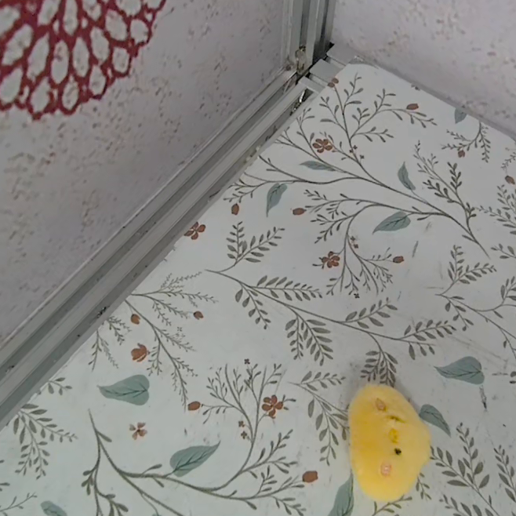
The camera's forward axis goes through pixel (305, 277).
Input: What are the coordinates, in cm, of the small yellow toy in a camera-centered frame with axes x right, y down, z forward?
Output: (6.8, 8.6, 30.7)
